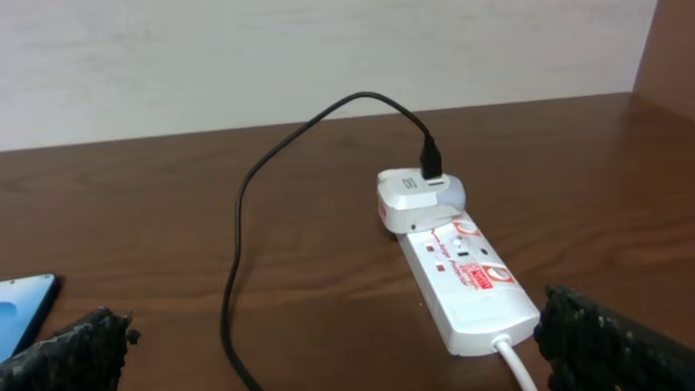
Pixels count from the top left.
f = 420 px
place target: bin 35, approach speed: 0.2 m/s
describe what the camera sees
A brown wood-grain surface against a pale wall, with a white power strip, a charger with a black cable, part of a blue object at the left, and dark gripper fingers at the bottom edges.
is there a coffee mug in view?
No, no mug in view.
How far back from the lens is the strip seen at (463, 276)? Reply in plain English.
It's about 309 mm away.
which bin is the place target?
Bin 35
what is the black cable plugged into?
It's plugged into the white charger at the far end of the power strip.
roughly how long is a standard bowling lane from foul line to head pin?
It's about 18.3 m, or 60 feet.
